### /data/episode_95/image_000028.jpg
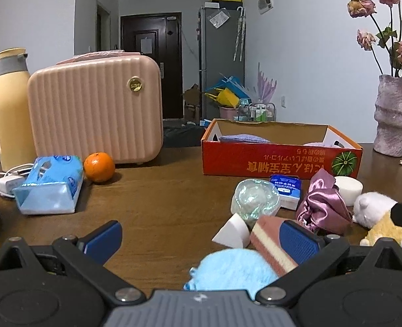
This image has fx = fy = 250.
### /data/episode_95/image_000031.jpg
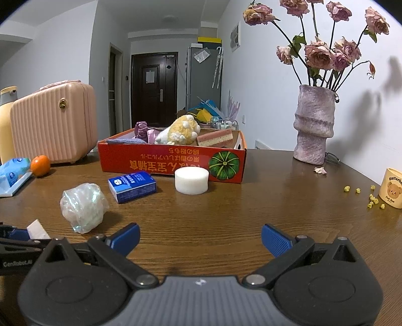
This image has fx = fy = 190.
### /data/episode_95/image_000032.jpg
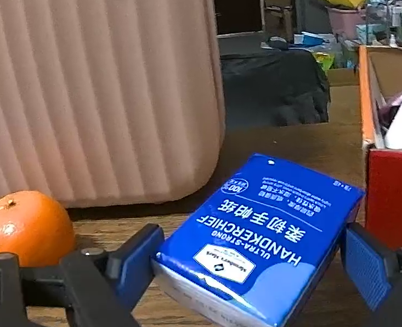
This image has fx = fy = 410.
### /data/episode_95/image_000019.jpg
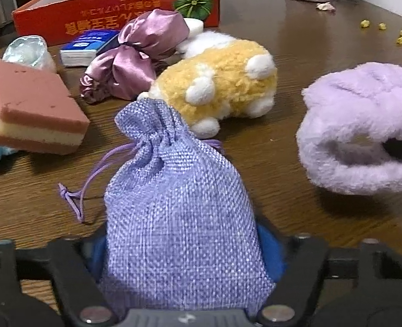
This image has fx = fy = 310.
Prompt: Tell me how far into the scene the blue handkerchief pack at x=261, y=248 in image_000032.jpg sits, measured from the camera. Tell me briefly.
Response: Around 0.4 ft.

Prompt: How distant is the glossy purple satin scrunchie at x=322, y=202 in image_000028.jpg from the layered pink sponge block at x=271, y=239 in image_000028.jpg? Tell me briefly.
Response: They're about 0.4 ft apart.

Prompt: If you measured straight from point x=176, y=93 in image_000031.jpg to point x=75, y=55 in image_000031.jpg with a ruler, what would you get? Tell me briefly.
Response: roughly 9.3 ft

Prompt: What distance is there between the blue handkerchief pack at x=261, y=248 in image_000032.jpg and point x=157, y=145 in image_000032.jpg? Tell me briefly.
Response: I get 0.5 ft.

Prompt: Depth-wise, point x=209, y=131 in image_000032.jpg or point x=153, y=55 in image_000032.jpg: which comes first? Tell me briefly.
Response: Point x=153, y=55 in image_000032.jpg.

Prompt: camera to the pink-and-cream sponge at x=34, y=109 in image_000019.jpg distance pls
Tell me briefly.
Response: Close to 0.6 ft.

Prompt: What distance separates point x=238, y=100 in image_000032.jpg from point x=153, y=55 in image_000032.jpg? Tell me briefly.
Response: 2.8 ft

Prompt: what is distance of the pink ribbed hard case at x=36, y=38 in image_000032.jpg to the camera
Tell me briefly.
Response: It's 0.8 ft away.

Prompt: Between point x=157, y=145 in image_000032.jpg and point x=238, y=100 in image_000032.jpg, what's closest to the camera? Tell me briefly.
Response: Going with point x=157, y=145 in image_000032.jpg.

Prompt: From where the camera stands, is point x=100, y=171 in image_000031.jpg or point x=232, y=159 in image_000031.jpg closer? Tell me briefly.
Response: The closer one is point x=232, y=159 in image_000031.jpg.

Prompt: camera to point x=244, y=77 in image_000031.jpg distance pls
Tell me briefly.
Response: Estimated at 5.5 ft.

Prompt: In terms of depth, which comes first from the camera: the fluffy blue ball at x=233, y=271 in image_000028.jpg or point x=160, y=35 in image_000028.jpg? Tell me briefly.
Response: That's the fluffy blue ball at x=233, y=271 in image_000028.jpg.

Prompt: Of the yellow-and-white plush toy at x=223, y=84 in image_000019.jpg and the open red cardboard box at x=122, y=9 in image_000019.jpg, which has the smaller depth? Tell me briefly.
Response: The yellow-and-white plush toy is nearer.

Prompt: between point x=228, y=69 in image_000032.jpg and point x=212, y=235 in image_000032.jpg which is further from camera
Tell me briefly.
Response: Point x=228, y=69 in image_000032.jpg is the farther one.

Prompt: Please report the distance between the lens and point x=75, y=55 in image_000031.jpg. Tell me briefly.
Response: It's roughly 5.9 ft from the lens.

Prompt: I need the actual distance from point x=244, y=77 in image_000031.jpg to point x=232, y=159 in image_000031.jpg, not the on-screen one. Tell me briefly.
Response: That's roughly 5.7 ft.

